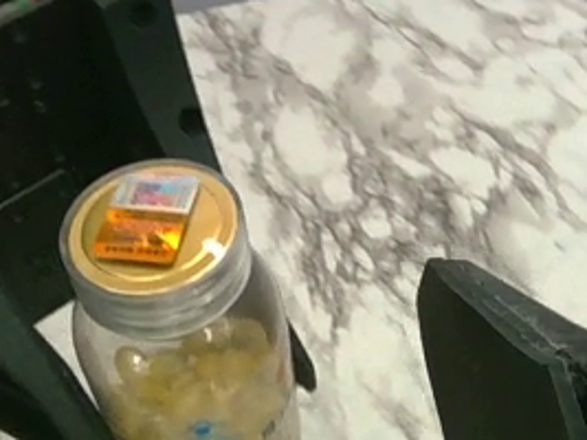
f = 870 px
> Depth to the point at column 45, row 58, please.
Approx. 22.5 centimeters
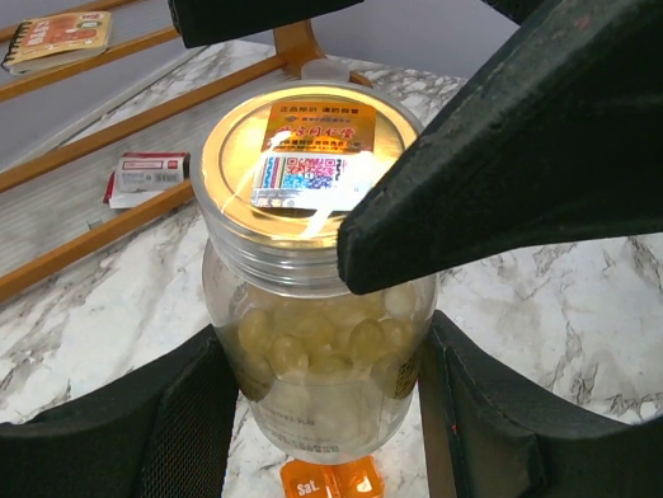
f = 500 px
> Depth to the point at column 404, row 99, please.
Approx. 66.1 centimeters
